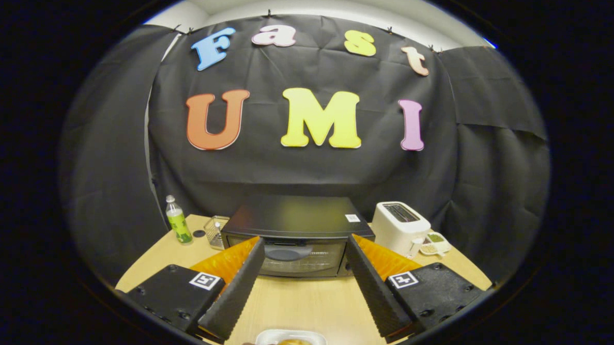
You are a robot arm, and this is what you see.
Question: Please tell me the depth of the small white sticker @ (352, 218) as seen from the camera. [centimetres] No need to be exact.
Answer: About 38cm.

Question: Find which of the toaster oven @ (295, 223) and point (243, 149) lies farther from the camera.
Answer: The farther one is point (243, 149).

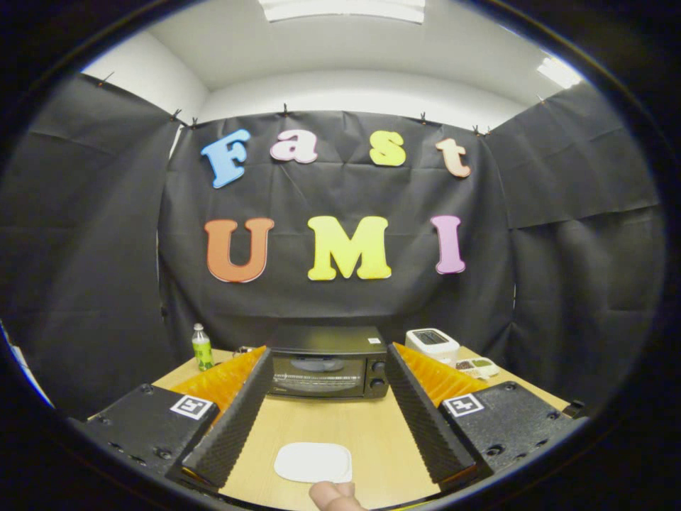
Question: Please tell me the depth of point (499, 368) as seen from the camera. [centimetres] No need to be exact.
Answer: About 56cm.

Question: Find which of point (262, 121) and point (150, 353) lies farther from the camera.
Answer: The farther one is point (262, 121).

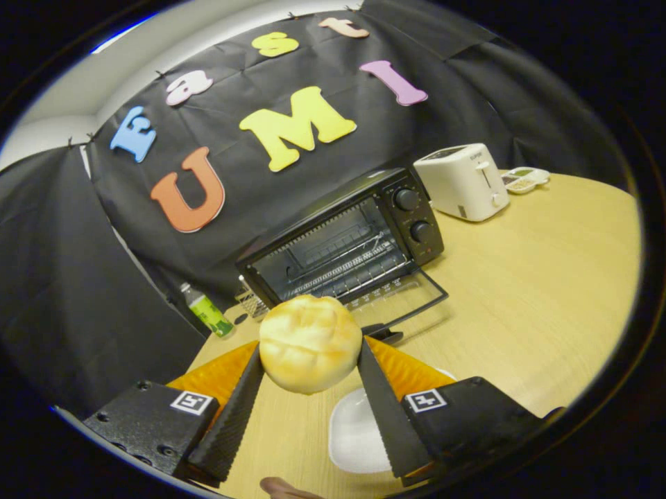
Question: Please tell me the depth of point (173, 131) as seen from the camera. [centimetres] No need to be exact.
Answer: About 66cm.

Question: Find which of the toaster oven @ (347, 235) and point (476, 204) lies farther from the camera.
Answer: The farther one is the toaster oven @ (347, 235).

